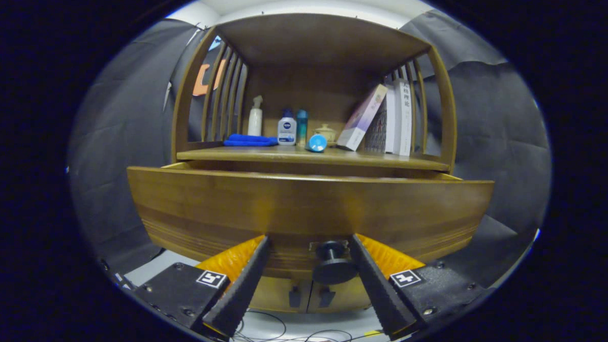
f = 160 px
quick check: the table located at (307, 155) or the white spray bottle located at (255, 118) closer to cam?
The table
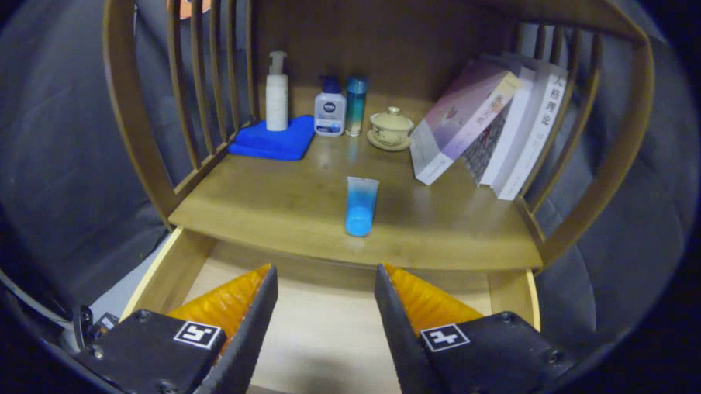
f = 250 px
quick check: the white pump bottle located at (276, 93) or the pulled-out light wooden drawer located at (327, 346) closer to cam?
The pulled-out light wooden drawer
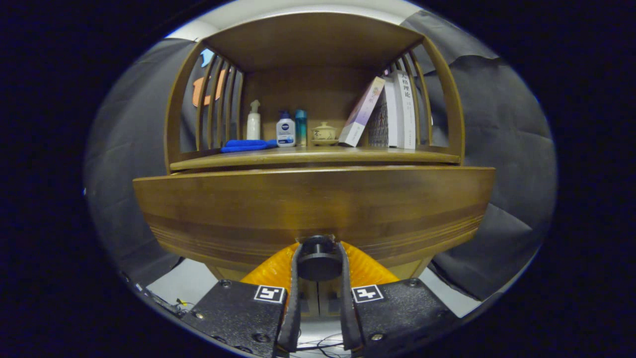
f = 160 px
quick check: the point at (358, 76) or the drawer knob located at (318, 259) closer to cam?
The drawer knob located at (318, 259)
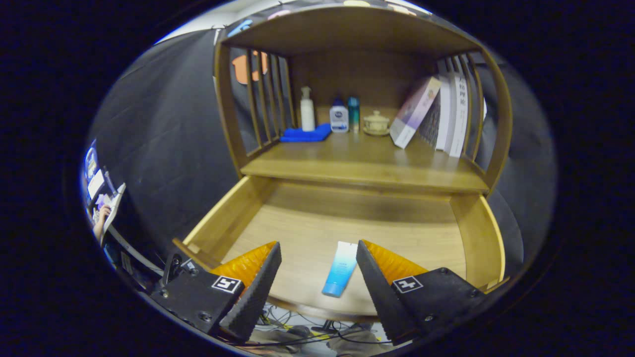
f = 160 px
quick check: the flat blue tube located at (340, 268) or the pulled-out wooden drawer located at (222, 218) closer to cam?
The flat blue tube
